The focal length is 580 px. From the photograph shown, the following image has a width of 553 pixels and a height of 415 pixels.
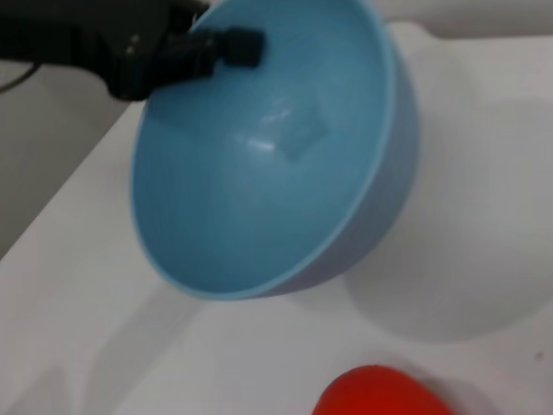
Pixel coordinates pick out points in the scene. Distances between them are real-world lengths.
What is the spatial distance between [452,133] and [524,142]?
1.97 inches

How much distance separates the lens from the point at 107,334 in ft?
1.56

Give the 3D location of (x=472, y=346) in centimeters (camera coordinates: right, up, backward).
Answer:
(10.3, -7.4, -30.9)

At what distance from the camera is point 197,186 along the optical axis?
35.8cm

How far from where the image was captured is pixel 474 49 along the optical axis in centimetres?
42.4

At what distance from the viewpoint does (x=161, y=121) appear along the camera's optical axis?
0.35 meters

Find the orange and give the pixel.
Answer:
(386, 402)

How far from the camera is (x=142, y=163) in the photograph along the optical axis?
13.67 inches

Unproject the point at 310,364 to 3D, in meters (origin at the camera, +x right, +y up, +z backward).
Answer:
(0.021, -0.097, -0.362)

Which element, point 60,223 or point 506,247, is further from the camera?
point 60,223

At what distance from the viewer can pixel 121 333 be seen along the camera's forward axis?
0.47 m

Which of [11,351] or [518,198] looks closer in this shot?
[518,198]

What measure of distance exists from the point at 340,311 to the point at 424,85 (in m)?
0.18

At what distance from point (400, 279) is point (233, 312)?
0.12m

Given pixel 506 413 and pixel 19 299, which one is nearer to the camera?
pixel 506 413

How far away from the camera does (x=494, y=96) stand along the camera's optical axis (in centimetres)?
39.2

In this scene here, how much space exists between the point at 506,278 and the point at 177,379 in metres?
0.23

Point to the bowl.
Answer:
(264,163)

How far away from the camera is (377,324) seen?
0.35 metres
